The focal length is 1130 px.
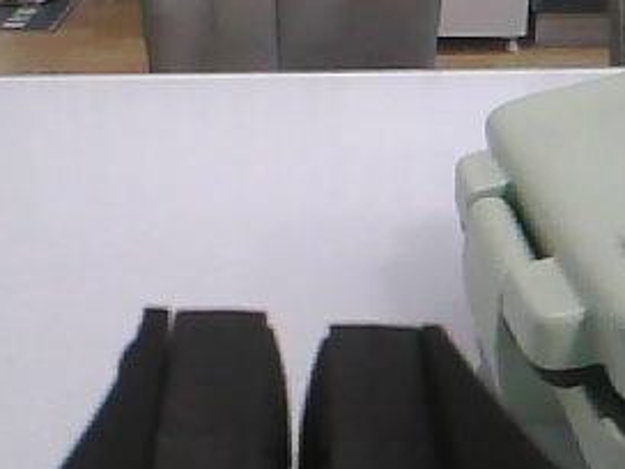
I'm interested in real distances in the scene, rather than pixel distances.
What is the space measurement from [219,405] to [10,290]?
1.685 ft

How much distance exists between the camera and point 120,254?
2.063 feet

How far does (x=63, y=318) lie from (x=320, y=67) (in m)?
1.243

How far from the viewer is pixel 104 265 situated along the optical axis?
0.618 meters

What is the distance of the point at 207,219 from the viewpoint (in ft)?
2.199

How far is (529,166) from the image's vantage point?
1.650 feet

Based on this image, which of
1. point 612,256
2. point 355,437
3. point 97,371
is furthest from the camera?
point 97,371

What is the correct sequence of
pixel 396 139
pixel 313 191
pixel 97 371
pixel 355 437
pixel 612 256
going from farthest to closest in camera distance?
pixel 396 139, pixel 313 191, pixel 97 371, pixel 612 256, pixel 355 437

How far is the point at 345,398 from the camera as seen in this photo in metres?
0.105

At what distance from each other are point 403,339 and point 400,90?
0.767 meters

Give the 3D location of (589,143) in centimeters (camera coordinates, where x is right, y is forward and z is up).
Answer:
(12.3, 50.2, 4.0)

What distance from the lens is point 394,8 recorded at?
169.4cm

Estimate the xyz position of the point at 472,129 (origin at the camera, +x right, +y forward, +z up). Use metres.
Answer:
(0.113, 0.796, 0.074)

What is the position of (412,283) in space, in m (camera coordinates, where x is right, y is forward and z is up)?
(0.052, 0.598, -0.026)

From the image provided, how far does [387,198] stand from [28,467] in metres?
0.303

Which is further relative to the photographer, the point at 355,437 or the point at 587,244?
the point at 587,244

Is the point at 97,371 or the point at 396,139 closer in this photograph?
the point at 97,371

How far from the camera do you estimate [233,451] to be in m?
0.094

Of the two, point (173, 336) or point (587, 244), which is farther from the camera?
point (587, 244)

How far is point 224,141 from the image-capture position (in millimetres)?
781

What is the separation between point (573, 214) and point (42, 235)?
0.328 metres

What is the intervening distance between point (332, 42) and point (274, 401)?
1673 millimetres

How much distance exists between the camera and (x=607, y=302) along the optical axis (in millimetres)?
388
